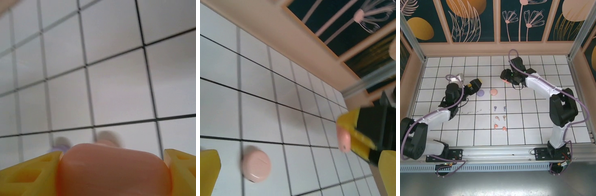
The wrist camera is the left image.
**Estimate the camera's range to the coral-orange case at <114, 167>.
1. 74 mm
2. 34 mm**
1

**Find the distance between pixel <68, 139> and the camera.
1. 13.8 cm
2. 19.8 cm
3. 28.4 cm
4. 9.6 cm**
3

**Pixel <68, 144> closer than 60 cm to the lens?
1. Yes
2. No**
1

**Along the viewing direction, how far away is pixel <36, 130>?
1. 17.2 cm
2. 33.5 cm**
2

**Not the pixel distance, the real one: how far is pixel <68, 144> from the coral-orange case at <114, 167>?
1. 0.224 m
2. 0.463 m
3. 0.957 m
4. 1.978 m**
1

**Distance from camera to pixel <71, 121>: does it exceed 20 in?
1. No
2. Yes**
1

